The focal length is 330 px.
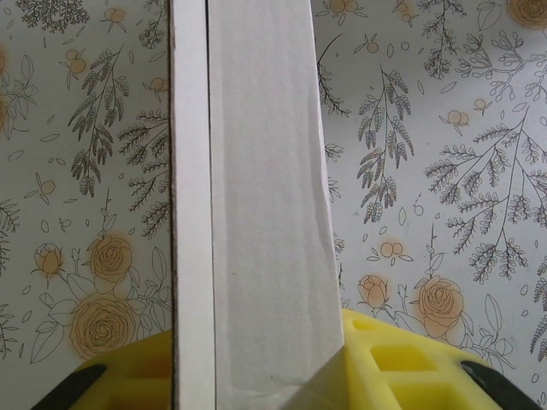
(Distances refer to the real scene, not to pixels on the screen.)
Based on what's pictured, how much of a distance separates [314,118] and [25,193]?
22.1cm

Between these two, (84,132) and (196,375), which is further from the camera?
(84,132)

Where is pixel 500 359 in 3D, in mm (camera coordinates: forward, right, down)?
(187, 127, 87)

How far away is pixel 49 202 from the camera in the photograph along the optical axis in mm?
213

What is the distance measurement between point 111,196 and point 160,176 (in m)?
0.034

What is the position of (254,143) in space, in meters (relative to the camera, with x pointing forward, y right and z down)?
(0.074, -0.005, -0.014)

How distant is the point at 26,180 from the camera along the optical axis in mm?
217

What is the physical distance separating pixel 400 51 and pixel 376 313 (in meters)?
0.176

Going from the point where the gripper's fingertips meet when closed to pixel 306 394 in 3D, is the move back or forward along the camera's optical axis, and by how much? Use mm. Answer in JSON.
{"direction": "back", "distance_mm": 28}

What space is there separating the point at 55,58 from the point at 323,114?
0.640 ft

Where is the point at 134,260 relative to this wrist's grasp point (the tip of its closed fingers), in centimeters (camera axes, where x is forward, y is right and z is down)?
(11.0, -8.9, -0.1)

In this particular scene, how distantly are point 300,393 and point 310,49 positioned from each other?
78 mm

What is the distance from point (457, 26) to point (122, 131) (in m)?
0.244

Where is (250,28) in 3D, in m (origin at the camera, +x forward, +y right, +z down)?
(0.080, -0.006, -0.043)

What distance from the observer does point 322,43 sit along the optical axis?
233 mm

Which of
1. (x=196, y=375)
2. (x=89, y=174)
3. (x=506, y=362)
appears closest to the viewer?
(x=196, y=375)

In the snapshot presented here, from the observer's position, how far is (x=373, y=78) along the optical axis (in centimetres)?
22.6

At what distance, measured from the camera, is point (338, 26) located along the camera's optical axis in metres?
0.235

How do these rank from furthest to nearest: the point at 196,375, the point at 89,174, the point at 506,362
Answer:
the point at 89,174 → the point at 506,362 → the point at 196,375

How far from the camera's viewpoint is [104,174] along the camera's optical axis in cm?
21.6

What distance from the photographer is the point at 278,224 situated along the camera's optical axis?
2.81 inches

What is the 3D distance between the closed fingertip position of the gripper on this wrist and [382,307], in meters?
0.120

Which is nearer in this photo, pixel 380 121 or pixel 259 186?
pixel 259 186

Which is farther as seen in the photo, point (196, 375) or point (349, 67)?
point (349, 67)

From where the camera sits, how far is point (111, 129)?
0.732 ft

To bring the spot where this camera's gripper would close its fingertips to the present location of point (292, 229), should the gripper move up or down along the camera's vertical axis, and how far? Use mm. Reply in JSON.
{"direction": "up", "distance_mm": 29}

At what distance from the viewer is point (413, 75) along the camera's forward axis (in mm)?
226
